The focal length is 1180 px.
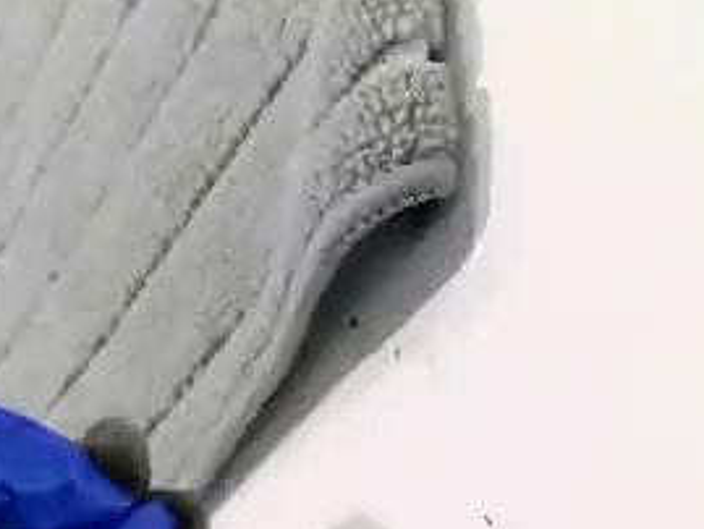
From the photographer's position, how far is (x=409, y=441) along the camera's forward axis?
0.14 metres

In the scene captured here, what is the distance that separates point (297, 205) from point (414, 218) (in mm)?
16

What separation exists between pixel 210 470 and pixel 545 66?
7.3 cm

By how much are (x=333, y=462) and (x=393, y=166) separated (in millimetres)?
39

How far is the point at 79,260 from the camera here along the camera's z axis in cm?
21.6

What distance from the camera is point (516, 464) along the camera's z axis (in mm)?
128

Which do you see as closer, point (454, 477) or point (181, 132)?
point (454, 477)

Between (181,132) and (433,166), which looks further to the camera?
(181,132)

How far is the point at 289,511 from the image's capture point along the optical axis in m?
0.16

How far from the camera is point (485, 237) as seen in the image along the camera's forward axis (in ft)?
0.46

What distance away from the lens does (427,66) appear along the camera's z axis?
0.464ft

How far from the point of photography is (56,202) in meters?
0.23

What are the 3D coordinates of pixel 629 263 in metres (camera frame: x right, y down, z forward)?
(0.028, 0.000, 0.123)

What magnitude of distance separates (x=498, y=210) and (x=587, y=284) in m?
0.02

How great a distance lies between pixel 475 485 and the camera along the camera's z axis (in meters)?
0.13

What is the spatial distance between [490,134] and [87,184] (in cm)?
10.0

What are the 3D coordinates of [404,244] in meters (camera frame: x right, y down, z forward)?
(0.006, -0.002, 0.150)

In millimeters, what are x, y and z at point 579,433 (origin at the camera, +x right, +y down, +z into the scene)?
(23, 17, 123)

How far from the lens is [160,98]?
199 millimetres

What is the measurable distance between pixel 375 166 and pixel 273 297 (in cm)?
2.4
